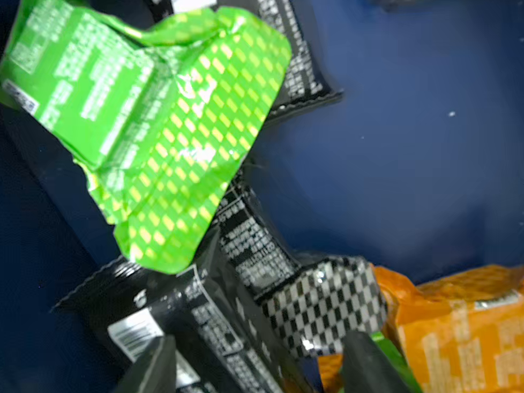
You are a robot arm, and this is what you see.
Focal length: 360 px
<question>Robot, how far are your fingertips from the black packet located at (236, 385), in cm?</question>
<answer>Approximately 1.5cm.</answer>
